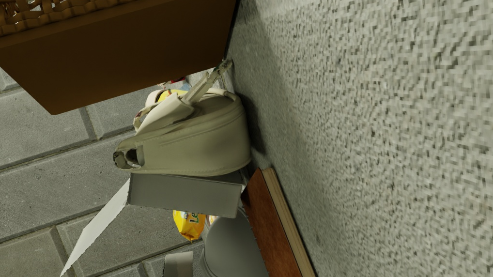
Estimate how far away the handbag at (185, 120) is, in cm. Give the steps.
Endpoints: (113, 154), (250, 154)
True size: about 19.8 cm
Size in the image = 250 - 113 = 137 px
Focal length: about 440 px
Depth = focal length * true size / size in the image = 440 * 19.8 / 137 = 63.6 cm
